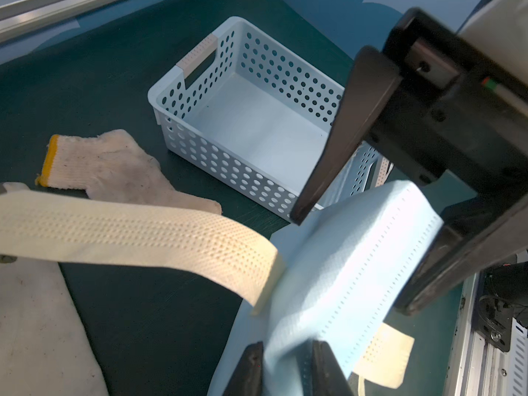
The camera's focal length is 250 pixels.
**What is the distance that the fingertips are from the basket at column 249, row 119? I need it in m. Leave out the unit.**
0.359

